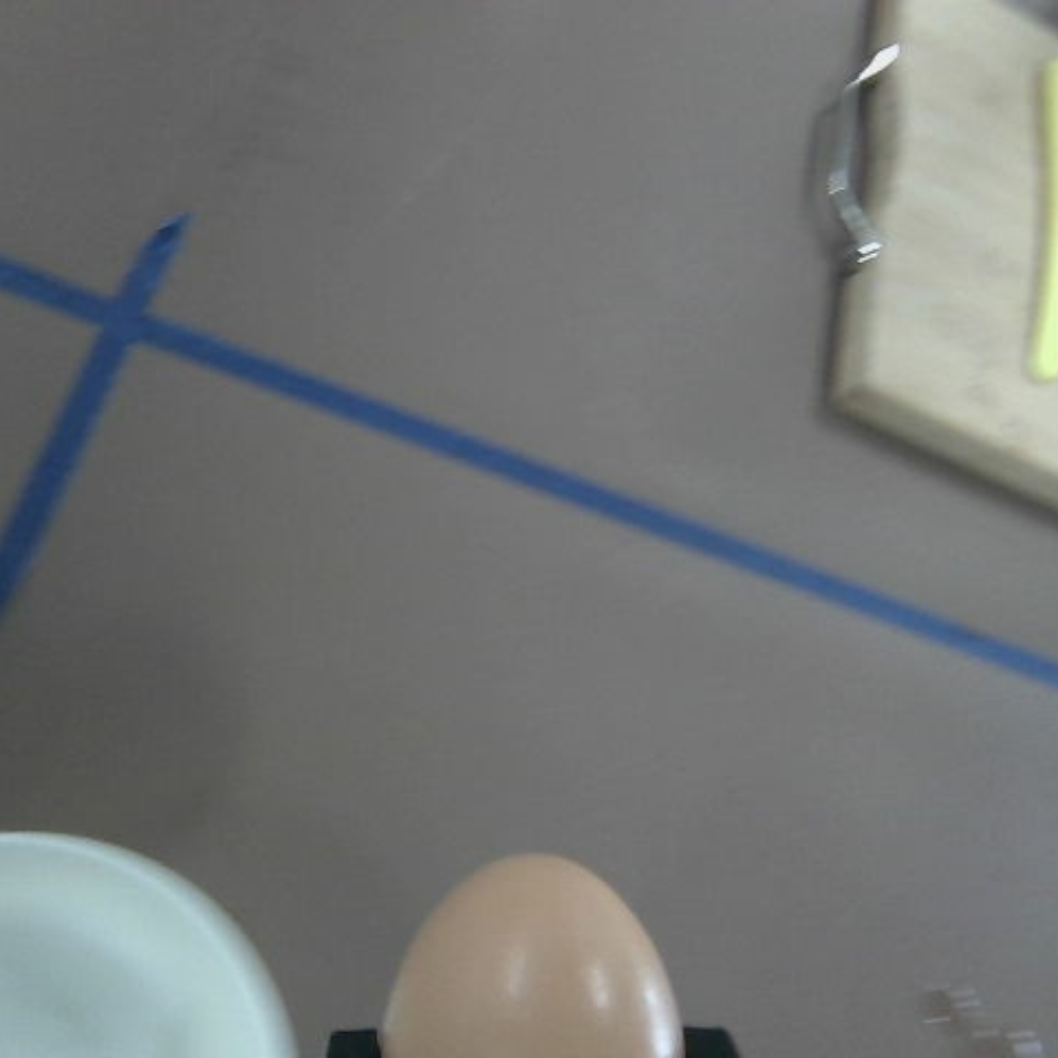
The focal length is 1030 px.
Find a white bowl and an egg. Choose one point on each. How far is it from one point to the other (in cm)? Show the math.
White bowl: pixel (23, 946), depth ≈ 24.4 cm
Egg: pixel (532, 964), depth ≈ 15.2 cm
Difference in the image plane ≈ 11.9 cm
Depth difference = 24.4 − 15.2 = 9.2 cm
Distance = √(difference in the image plane² + depth difference²) = √(11.9² + 9.2²) = 15.0 cm
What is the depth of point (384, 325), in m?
0.375
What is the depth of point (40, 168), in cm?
34.3
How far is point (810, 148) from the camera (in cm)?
48.6
